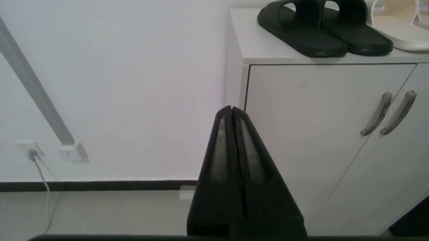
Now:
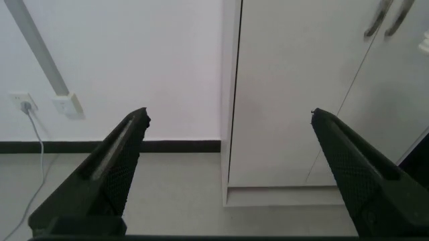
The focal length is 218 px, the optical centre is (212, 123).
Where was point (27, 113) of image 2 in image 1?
[33, 160]
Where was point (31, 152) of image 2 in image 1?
[37, 190]
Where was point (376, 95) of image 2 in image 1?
[373, 172]
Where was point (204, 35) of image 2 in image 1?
[206, 95]
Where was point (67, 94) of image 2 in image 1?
[72, 143]
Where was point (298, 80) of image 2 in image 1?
[298, 166]
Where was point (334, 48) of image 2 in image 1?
[334, 143]
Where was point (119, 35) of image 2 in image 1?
[123, 94]
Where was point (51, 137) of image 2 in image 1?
[56, 178]
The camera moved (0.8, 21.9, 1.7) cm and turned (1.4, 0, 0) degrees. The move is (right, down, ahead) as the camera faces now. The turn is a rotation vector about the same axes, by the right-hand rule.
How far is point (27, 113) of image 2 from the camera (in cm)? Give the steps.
Match in image 1: (33, 160)
Lens distortion: small
Corrected for the turn = (33, 160) rotated by (-1.4, 0, 0) degrees = (32, 166)
Disparity in y = 166 − 113 = 53 px
Pixels from centre = 166 − 123 = 43 px
Depth = (focal length × move down − pixels from centre × move ahead) ÷ disparity = (218 × 21.9 − 43 × 1.7) ÷ 53 = (4774.2 − 73.1) ÷ 53 = 4701.1 ÷ 53 = 88.7 cm
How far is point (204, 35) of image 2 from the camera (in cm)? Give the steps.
Match in image 1: (206, 95)
Lens distortion: small
Corrected for the turn = (206, 95) rotated by (-1.4, 0, 0) degrees = (206, 100)
Disparity in y = 100 − 35 = 65 px
Pixels from centre = 100 − 123 = -23 px
Depth = (focal length × move down − pixels from centre × move ahead) ÷ disparity = (218 × 21.9 − (-23) × 1.7) ÷ 65 = (4774.2 − (-39.1)) ÷ 65 = 4813.3 ÷ 65 = 74.1 cm
